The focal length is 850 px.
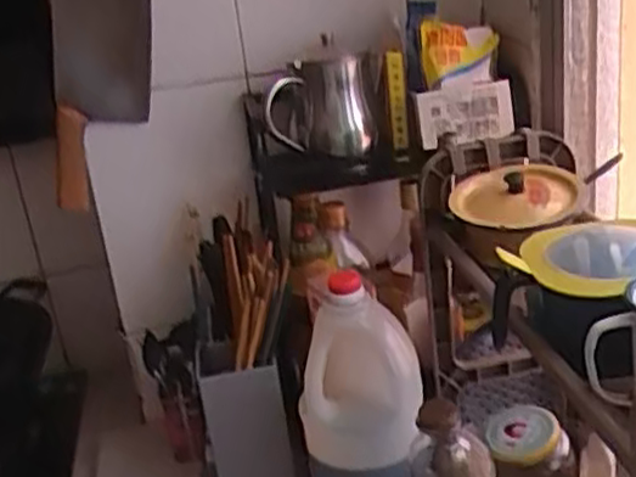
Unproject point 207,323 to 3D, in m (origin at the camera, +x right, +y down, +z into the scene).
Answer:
(-0.122, 0.093, 0.945)

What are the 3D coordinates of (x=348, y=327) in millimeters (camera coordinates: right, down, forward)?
(28, 82, 781)

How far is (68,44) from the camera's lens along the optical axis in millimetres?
937

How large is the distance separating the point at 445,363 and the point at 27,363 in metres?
0.67

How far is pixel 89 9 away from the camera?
927 mm

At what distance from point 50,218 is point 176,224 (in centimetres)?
30.6

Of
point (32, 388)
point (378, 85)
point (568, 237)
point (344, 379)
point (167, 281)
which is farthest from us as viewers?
point (32, 388)

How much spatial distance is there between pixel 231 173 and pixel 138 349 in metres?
0.25

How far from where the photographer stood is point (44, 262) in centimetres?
130.7

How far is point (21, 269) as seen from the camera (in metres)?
1.26

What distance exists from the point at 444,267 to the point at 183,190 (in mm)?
406

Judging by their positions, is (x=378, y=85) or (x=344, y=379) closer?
(x=344, y=379)

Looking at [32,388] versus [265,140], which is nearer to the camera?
[265,140]

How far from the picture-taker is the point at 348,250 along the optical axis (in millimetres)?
946

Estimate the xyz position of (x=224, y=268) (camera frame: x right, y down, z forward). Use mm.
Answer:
(-99, 31, 902)

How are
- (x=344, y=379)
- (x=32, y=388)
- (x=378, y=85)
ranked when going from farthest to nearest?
(x=32, y=388), (x=378, y=85), (x=344, y=379)

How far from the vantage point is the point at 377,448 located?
799 mm

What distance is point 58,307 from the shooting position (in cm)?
134.1

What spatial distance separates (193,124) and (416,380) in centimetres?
41.1

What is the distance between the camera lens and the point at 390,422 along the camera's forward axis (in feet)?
2.62

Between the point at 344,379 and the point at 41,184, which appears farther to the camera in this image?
the point at 41,184

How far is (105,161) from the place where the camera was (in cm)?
107.8

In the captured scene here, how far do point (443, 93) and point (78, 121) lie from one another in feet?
1.32
